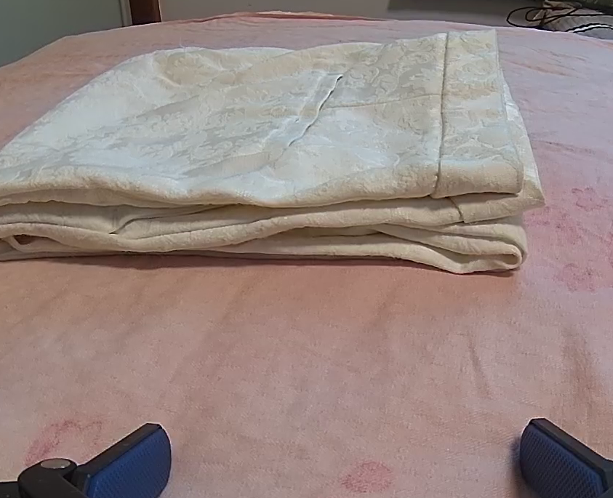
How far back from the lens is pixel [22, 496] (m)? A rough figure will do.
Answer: Pixel [22, 496] sits 0.08 m from the camera.
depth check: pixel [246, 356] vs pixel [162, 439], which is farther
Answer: In this photo, of pixel [246, 356] and pixel [162, 439], the more distant one is pixel [246, 356].
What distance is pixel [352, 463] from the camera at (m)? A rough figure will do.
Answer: In camera coordinates, pixel [352, 463] has a depth of 0.13 m.
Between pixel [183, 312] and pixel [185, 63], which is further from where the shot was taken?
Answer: Between pixel [185, 63] and pixel [183, 312], the one lying at greater depth is pixel [185, 63].
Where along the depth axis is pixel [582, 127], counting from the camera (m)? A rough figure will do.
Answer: The picture puts pixel [582, 127] at a depth of 0.31 m.
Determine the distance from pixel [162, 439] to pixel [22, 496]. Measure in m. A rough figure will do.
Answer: Between pixel [162, 439] and pixel [22, 496], the distance is 0.05 m.
